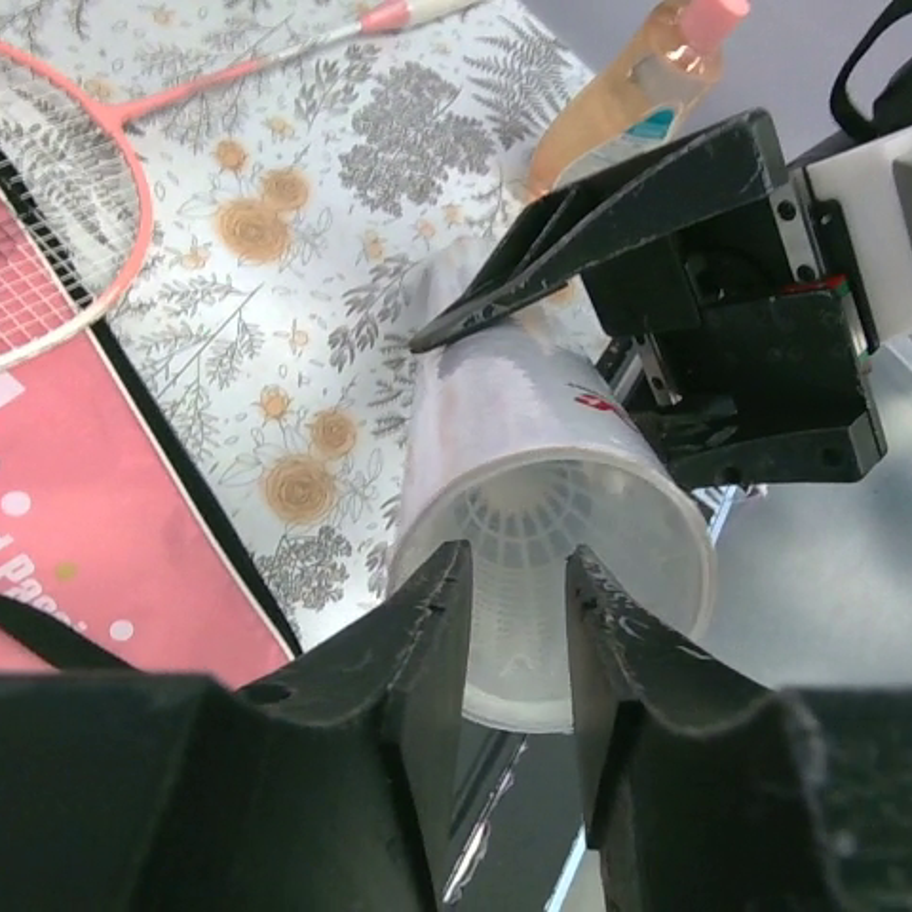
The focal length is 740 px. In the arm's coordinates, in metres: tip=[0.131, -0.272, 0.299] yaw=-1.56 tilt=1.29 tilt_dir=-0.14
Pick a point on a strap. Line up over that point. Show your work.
Strap: at (48, 637)
Where the gripper would land: (262, 682)
Gap right in the image ≈ -0.099 m
Gap up in the image ≈ 0.012 m
Image right, in the arm's axes = (cos(yaw), sin(yaw)) = (cos(-1.56), sin(-1.56)) = (0.011, -1.000)
Image up, in the arm's axes = (-sin(yaw), cos(yaw)) = (1.000, 0.011)
Move = gap right × image right + gap up × image up = -0.099 × (0.011, -1.000) + 0.012 × (1.000, 0.011) = (0.011, 0.099) m
Target = tip + move = (0.131, -0.272) + (0.011, 0.099) = (0.142, -0.173) m
Distance to move = √(0.011² + 0.099²) = 0.100 m
Already lined up (within 0.02 m)? 0.100 ≥ 0.02, so no
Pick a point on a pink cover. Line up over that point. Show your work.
Pink cover: at (52, 504)
Where the gripper would land: (262, 682)
Gap right in the image ≈ -0.111 m
Gap up in the image ≈ 0.075 m
Image right, in the arm's axes = (cos(yaw), sin(yaw)) = (cos(-1.56), sin(-1.56)) = (0.011, -1.000)
Image up, in the arm's axes = (-sin(yaw), cos(yaw)) = (1.000, 0.011)
Move = gap right × image right + gap up × image up = -0.111 × (0.011, -1.000) + 0.075 × (1.000, 0.011) = (0.074, 0.112) m
Target = tip + move = (0.131, -0.272) + (0.074, 0.112) = (0.205, -0.160) m
Distance to move = √(0.074² + 0.112²) = 0.134 m
Already lined up (within 0.02 m)? 0.134 ≥ 0.02, so no
